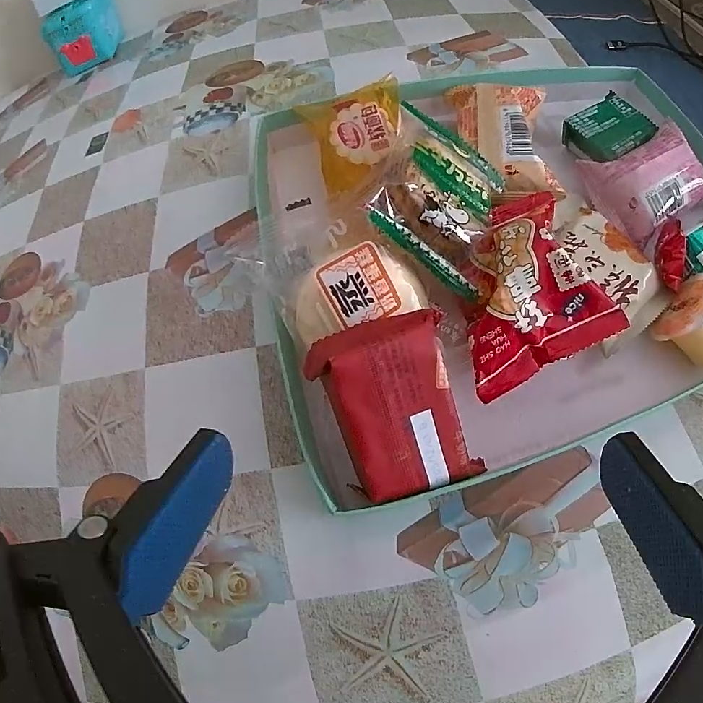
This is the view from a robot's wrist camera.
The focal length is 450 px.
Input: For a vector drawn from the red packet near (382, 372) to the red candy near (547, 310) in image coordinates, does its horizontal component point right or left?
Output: Right
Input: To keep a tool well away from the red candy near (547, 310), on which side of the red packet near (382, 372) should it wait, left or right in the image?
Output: Left
